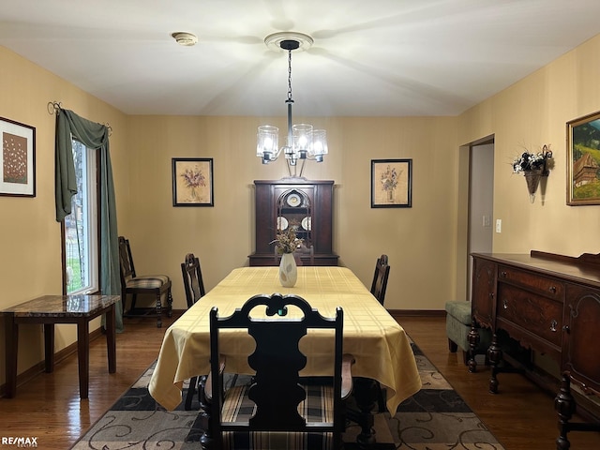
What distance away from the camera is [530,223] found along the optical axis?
3.45m

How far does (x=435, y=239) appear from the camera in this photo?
516 cm

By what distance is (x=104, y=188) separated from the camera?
14.0 feet

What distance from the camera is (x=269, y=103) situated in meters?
4.52

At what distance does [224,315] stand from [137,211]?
3370 millimetres

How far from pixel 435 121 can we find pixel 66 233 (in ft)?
13.6

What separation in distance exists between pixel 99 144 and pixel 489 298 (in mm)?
3749

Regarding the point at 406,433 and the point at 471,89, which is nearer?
the point at 406,433

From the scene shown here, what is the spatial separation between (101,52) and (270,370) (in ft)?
8.61

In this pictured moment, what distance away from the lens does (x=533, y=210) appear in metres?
3.40

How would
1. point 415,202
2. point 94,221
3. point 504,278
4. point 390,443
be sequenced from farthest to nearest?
point 415,202 > point 94,221 > point 504,278 > point 390,443

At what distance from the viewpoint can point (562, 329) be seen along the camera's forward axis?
2207mm

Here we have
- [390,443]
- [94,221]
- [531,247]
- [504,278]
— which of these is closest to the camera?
[390,443]

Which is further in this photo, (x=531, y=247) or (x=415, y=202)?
(x=415, y=202)

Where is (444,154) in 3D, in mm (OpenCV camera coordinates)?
(1732, -846, 5117)

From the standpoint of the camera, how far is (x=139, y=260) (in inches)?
204

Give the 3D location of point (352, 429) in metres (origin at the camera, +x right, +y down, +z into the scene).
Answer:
(0.30, 1.20, 2.50)

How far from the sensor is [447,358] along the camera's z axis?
12.2ft

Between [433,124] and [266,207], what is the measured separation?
7.30 ft

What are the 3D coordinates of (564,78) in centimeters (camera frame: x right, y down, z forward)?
(187, -103, 302)

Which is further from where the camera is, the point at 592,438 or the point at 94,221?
the point at 94,221

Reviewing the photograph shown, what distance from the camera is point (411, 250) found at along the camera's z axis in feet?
17.0

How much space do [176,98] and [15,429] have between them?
10.1 ft
